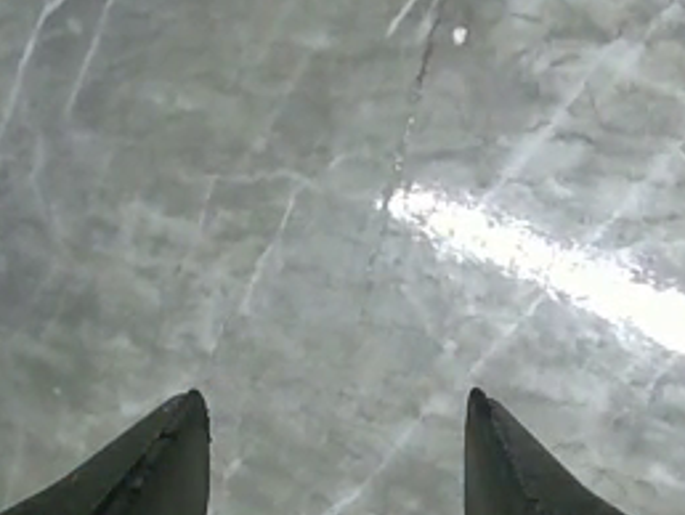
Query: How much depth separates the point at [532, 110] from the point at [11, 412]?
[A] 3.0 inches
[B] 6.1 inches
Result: B
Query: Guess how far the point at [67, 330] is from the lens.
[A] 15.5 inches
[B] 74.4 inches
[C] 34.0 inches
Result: A
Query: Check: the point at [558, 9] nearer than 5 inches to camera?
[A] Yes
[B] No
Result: B
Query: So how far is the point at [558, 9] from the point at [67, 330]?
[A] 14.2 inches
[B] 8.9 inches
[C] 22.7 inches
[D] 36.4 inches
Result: B
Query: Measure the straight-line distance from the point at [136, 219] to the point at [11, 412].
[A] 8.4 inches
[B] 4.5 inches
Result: B
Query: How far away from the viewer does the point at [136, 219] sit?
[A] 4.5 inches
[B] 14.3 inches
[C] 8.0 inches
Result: B
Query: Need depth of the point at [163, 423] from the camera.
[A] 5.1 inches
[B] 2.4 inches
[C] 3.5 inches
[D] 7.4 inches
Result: A
